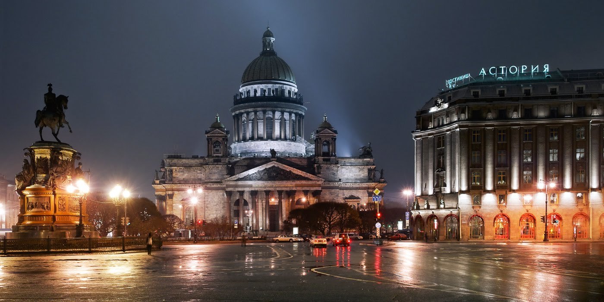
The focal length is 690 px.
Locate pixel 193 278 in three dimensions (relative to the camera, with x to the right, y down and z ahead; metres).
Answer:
(-4.56, 5.36, 29.16)

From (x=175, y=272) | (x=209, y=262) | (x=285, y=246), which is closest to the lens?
(x=175, y=272)

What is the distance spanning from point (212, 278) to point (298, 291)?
6131mm

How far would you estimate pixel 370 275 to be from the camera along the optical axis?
99.0ft

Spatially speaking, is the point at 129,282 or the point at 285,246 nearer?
the point at 129,282

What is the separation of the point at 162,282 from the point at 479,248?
140 ft

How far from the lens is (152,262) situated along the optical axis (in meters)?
39.4

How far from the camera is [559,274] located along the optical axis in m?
31.3

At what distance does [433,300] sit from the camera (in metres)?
22.0

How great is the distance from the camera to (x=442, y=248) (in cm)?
6244

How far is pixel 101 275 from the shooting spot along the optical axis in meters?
29.4

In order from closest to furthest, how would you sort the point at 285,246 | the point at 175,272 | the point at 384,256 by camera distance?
the point at 175,272 → the point at 384,256 → the point at 285,246

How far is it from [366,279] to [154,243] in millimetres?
35939

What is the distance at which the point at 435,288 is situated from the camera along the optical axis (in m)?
25.2

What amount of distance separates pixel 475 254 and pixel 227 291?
30.2 m

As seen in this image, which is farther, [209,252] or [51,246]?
[209,252]

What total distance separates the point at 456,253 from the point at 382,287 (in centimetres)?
2935

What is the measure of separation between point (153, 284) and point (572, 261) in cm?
2624

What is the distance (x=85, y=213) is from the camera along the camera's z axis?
5016 centimetres

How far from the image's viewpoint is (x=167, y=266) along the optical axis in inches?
1415

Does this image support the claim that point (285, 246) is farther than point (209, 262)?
Yes

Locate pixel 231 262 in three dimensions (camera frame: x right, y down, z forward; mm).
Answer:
(-4105, 6556, 40500)

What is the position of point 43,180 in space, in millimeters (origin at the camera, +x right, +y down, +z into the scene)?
(-16334, 1897, 43750)
